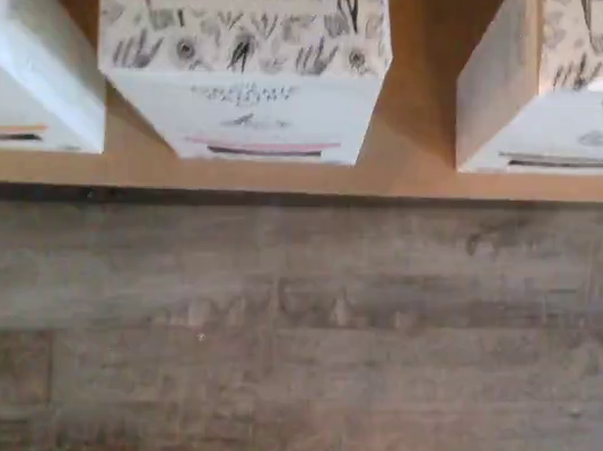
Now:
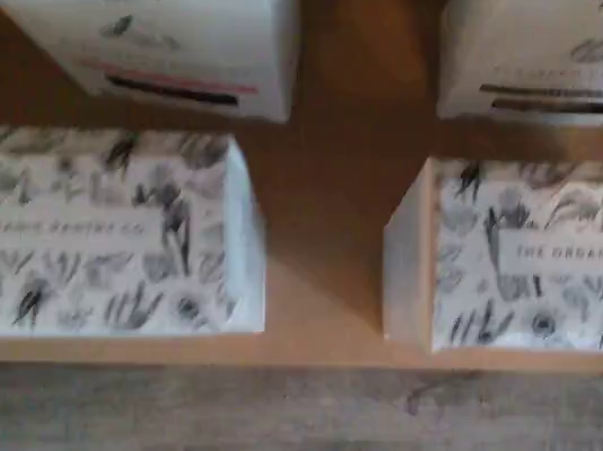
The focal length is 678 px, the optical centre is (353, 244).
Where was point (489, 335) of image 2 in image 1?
[584, 81]
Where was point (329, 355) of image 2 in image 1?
[409, 186]
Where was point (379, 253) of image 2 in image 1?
[452, 101]
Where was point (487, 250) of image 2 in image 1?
[582, 16]
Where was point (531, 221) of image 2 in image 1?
out of view
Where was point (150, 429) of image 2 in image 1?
[249, 262]
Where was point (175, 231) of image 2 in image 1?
out of view
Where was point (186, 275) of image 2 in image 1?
[356, 32]
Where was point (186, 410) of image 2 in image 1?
[279, 248]
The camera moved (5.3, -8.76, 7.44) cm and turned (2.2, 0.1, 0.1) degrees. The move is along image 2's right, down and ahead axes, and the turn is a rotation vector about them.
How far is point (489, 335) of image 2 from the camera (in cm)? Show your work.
Match in image 1: (584, 81)
Lens distortion: small
Corrected for the turn = (584, 81) rotated by (-2.2, -0.1, -0.1) degrees = (580, 108)
Parallax in y = 108 - 335 = -227 px
Pixels from centre = 108 - 244 = -136 px
Depth = (focal length * move down - pixels from centre * move ahead) / parallax = (678 * (-8.76) - (-136) * 7.44) / (-227) = (-5939.28 - (-1011.84)) / (-227) = -4927.44 / (-227) = 21.7 cm
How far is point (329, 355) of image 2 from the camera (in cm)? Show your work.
Match in image 1: (409, 186)
Lens distortion: small
Corrected for the turn = (409, 186) rotated by (-2.2, -0.1, -0.1) degrees = (408, 212)
Parallax in y = 212 - 355 = -143 px
Pixels from centre = 212 - 244 = -32 px
Depth = (focal length * move down - pixels from centre * move ahead) / parallax = (678 * (-8.76) - (-32) * 7.44) / (-143) = (-5939.28 - (-238.08)) / (-143) = -5701.2 / (-143) = 39.9 cm
